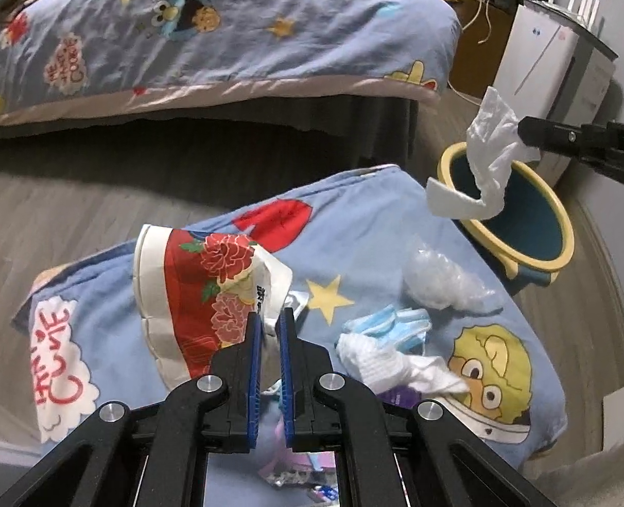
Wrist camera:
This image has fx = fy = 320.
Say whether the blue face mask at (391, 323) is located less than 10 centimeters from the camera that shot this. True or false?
false
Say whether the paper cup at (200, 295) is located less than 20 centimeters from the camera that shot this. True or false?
true
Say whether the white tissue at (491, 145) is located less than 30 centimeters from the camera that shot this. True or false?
true
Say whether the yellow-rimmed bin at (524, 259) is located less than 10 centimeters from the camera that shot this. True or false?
false
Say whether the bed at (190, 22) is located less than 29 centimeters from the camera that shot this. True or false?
false
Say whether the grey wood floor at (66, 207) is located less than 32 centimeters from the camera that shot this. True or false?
false
